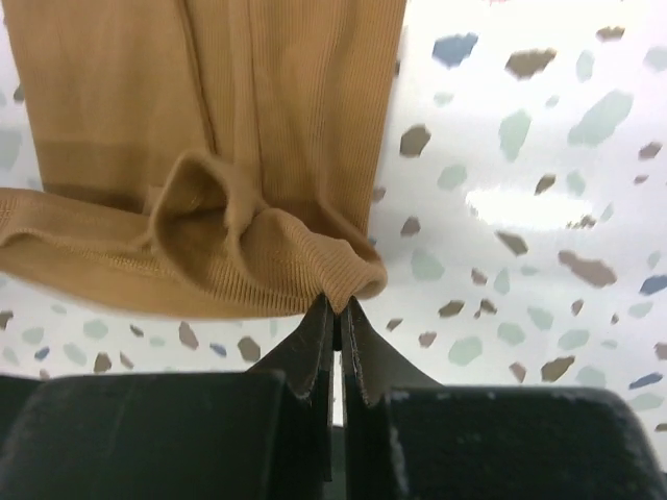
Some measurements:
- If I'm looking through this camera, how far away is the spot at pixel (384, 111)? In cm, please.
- About 18.7 cm.
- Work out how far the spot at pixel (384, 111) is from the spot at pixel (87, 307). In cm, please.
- About 22.2 cm.
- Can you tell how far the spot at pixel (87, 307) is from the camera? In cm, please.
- About 26.2 cm.
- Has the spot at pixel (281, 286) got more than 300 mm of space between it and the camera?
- No.
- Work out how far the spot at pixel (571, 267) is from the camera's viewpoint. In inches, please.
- About 8.0 in.
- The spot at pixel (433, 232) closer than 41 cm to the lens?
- Yes.
